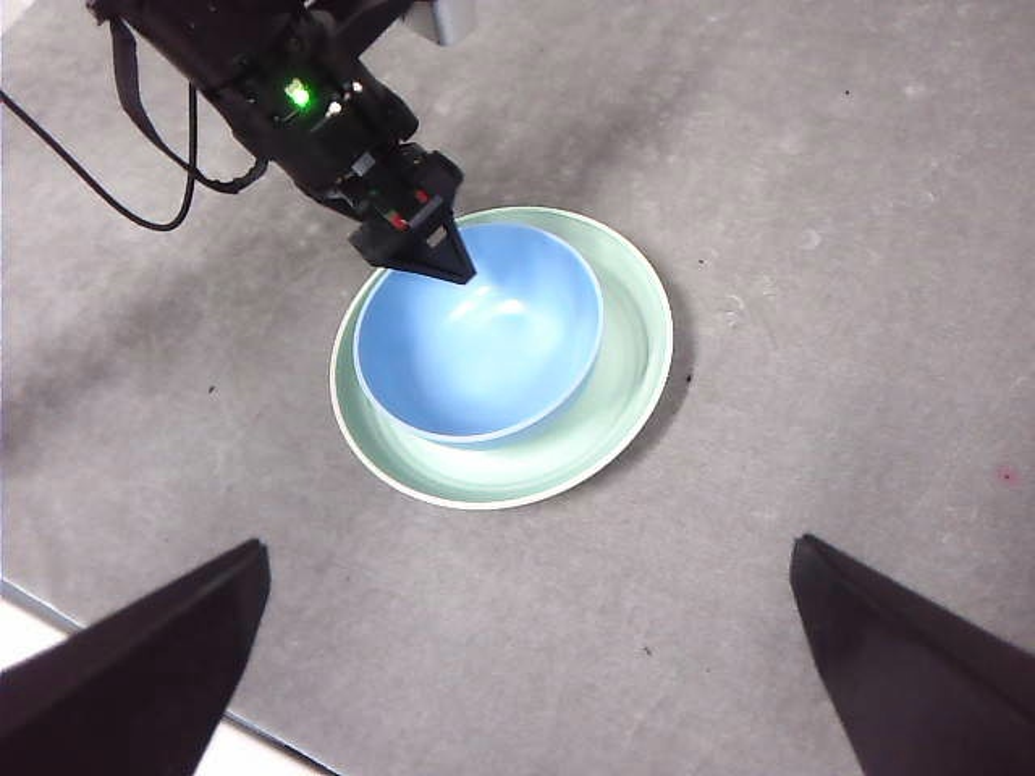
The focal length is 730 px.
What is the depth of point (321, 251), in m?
0.51
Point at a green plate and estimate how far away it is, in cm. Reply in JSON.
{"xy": [566, 448], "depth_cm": 40.5}
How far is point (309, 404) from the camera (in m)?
0.45
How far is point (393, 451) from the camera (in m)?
0.41
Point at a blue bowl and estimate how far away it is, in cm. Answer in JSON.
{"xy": [473, 362], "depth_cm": 44.0}
